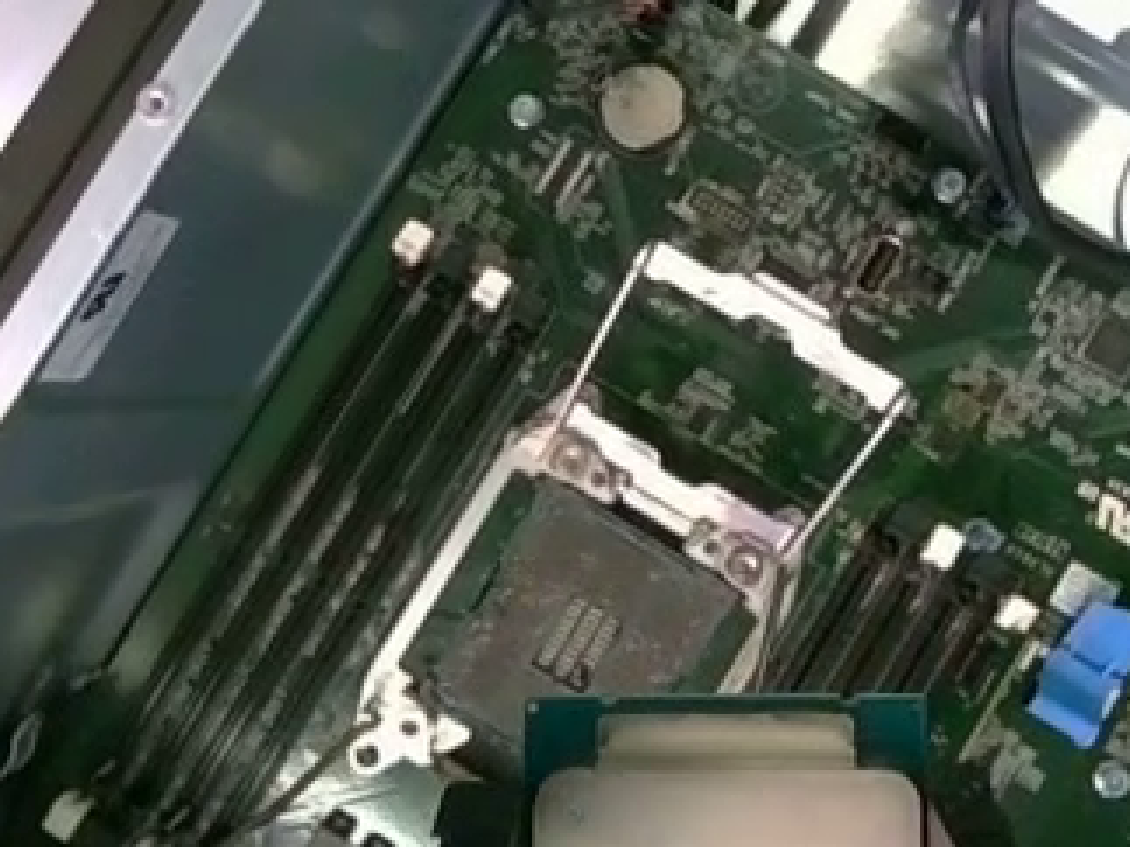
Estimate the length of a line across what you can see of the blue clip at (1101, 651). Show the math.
Real span ≈ 3.1 cm
Endpoints: (1056, 728), (1126, 610)
Apparent span = √((1126 − 1056)² + (728 − 610)²) = 137 px
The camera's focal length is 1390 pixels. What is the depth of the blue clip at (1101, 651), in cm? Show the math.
Distance = focal length × real span / apparent span = 1390 × 3.1 / 137 = 31.5 cm
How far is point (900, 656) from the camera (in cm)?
31.2
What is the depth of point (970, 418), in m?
0.318
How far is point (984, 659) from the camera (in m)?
0.312
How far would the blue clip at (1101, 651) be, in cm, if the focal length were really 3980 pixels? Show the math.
Distance = focal length × real span / apparent span = 3980 × 3.1 / 137 = 90.1 cm
